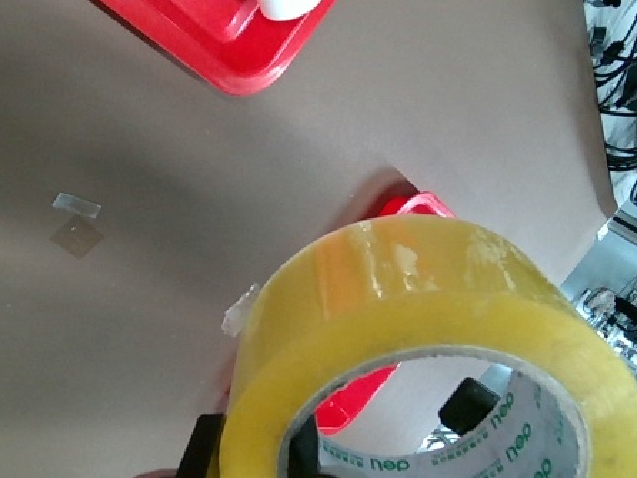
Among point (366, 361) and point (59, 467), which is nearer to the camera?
point (366, 361)

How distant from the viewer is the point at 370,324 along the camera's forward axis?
126 millimetres

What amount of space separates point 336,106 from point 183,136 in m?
0.14

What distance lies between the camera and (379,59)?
45.3 centimetres

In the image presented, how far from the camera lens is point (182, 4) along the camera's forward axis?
1.031 ft

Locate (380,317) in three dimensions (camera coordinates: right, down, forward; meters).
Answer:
(0.014, 0.018, 0.125)

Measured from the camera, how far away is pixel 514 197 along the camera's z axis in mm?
794

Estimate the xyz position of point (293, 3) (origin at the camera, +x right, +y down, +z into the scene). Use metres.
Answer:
(-0.015, -0.135, 0.316)

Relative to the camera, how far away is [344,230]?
164 millimetres

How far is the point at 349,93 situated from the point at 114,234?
8.52 inches

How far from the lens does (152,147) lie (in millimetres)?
359

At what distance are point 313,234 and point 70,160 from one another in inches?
10.05

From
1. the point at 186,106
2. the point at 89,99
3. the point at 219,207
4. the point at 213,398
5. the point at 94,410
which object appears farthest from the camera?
the point at 213,398

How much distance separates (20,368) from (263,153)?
24.0 centimetres

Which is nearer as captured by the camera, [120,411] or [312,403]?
[312,403]

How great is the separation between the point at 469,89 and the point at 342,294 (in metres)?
0.48

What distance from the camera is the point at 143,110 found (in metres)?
0.34

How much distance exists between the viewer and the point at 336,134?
0.47m

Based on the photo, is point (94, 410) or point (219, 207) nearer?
point (219, 207)

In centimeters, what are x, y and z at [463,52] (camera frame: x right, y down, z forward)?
(13.5, -17.5, 52.1)

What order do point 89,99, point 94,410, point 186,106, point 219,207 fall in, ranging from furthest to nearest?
1. point 94,410
2. point 219,207
3. point 186,106
4. point 89,99

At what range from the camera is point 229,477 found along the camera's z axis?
0.14 m

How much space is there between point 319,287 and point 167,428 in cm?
48.2
